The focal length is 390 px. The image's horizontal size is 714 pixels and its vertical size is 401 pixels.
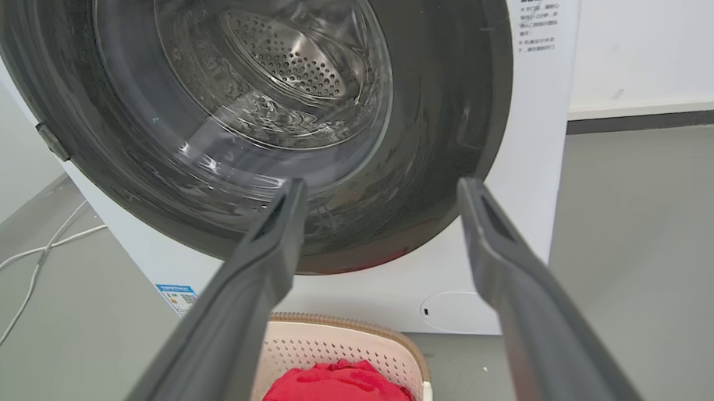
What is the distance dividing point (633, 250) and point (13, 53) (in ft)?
3.035

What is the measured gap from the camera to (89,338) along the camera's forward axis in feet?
2.706

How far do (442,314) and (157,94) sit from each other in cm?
48.0

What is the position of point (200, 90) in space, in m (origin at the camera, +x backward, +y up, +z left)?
(-0.440, 0.126, 0.180)

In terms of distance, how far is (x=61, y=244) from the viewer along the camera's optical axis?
1.112 metres

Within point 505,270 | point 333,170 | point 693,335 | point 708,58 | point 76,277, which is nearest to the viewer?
point 505,270

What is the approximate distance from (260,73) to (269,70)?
12 mm

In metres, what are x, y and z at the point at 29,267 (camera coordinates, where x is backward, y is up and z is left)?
(-1.061, -0.180, 0.876)

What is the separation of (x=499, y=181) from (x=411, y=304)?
0.260 meters

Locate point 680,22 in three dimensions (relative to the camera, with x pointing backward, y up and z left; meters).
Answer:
(-0.752, 0.383, -0.698)

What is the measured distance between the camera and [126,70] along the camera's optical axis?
0.410 m

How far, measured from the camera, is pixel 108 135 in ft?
1.426

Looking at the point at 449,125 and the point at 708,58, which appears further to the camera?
the point at 708,58

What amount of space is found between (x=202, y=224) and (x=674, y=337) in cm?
68.5

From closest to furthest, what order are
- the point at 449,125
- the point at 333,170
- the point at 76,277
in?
the point at 449,125 → the point at 333,170 → the point at 76,277

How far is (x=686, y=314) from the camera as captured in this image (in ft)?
1.873

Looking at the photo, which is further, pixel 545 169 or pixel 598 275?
pixel 598 275

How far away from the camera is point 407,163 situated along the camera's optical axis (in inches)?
14.63

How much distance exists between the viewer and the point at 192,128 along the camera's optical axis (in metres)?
0.461

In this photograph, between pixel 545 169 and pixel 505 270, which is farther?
pixel 545 169

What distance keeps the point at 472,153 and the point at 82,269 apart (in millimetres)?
1066

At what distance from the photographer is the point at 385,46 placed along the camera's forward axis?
1.034 ft

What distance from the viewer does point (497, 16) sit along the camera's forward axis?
0.251m
